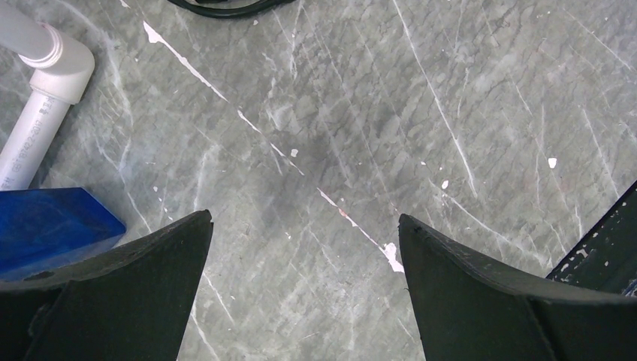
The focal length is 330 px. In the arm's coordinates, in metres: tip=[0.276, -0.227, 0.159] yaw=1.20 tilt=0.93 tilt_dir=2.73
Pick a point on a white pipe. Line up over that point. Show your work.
White pipe: pixel (43, 114)
Going straight down, the gripper lands at: (303, 207)
Error right in the picture ≈ -0.211 m
Error up in the picture ≈ 0.074 m
Picture right, in the arm's axes = (cos(yaw), sin(yaw)) = (cos(1.20), sin(1.20)) = (0.362, 0.932)
Picture up, in the arm's axes = (-sin(yaw), cos(yaw)) = (-0.932, 0.362)
Move = error right × picture right + error up × picture up = -0.211 × (0.362, 0.932) + 0.074 × (-0.932, 0.362) = (-0.145, -0.170) m
Target = tip + move = (0.276, -0.227) + (-0.145, -0.170) = (0.131, -0.397) m
Length of the move = √((-0.145)² + (-0.170)²) = 0.223 m
Lined up already (within 0.02 m)? 0.223 ≥ 0.02, so no
